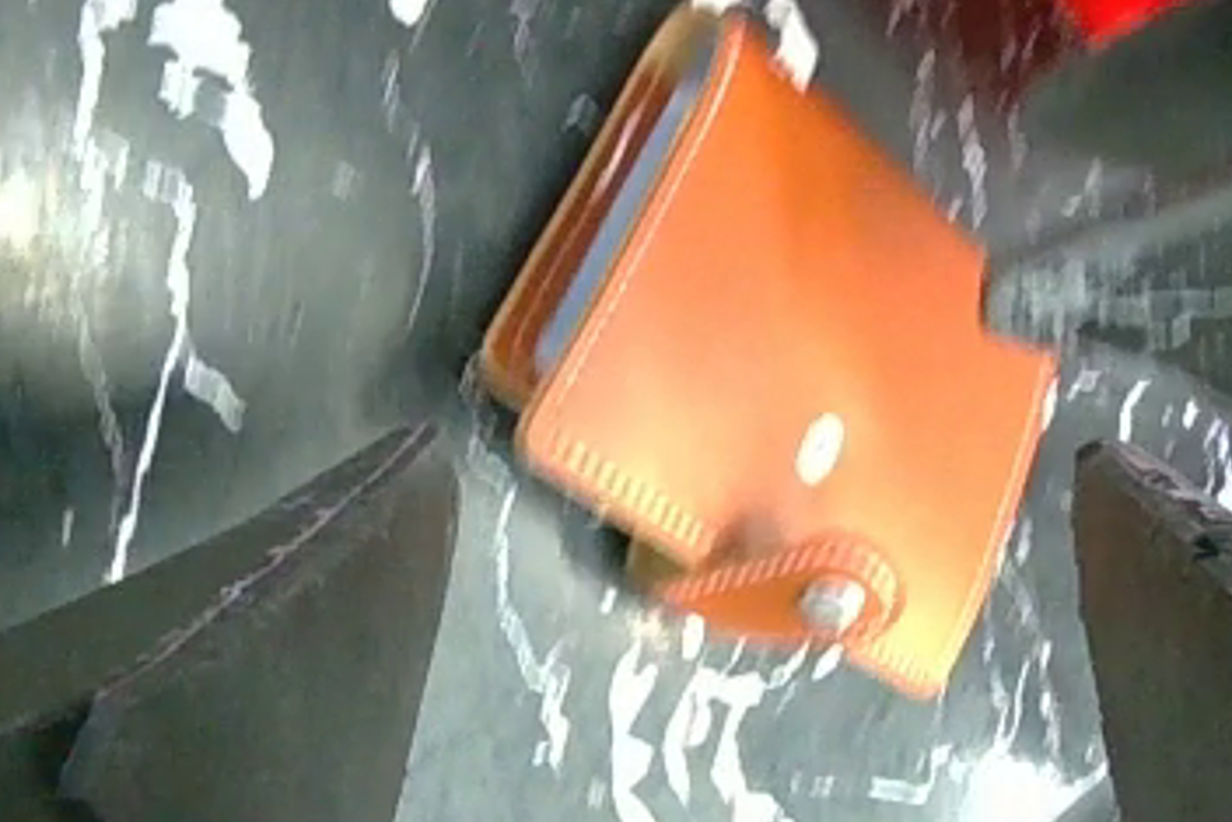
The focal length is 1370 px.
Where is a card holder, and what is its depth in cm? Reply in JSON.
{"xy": [747, 358], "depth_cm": 21.2}
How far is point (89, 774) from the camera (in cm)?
7.2
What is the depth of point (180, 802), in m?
0.083
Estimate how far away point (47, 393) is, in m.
0.168
